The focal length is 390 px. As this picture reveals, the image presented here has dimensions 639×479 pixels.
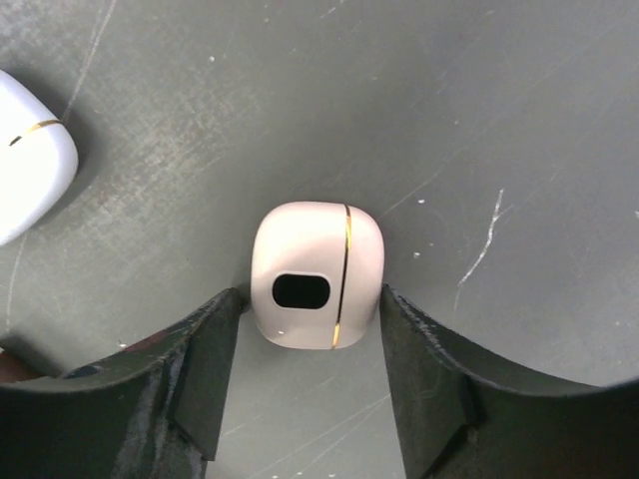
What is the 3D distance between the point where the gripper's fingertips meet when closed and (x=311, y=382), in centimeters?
4.5

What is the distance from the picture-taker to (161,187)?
13.5 centimetres

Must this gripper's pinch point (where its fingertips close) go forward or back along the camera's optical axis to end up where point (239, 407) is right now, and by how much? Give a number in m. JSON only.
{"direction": "forward", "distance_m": 0.021}

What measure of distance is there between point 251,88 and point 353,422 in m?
0.148

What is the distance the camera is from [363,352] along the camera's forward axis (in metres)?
0.167

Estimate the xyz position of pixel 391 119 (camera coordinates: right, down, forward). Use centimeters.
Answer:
(2.5, -4.3, 13.5)

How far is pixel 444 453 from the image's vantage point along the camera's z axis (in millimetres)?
76

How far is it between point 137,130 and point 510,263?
5.88 inches

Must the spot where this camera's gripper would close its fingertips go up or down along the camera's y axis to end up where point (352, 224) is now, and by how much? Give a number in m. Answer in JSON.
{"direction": "up", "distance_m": 0.026}

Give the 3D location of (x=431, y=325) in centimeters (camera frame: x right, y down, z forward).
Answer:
(3.0, 2.2, 10.4)

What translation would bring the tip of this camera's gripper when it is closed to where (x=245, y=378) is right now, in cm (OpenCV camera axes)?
(-2.8, 3.7, 1.6)

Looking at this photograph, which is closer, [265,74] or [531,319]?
[265,74]

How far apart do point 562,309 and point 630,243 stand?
3.9 centimetres

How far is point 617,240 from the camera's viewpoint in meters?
0.162

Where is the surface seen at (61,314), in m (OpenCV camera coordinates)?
(-0.098, 0.027, 0.147)

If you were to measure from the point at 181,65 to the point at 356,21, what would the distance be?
0.189ft

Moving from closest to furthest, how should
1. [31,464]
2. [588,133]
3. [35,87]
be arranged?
[31,464]
[35,87]
[588,133]

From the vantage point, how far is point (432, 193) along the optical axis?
0.146 metres

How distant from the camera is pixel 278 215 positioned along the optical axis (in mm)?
128

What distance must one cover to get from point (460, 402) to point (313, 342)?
7.5 centimetres

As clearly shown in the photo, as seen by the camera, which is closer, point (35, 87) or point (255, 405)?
point (35, 87)

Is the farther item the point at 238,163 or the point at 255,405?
the point at 255,405

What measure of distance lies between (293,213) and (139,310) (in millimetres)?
74

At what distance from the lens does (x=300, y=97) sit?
0.130m

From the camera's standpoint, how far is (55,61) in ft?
0.390

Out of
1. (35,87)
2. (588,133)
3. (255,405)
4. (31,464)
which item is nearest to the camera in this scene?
(31,464)

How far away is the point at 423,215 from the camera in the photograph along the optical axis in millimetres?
149
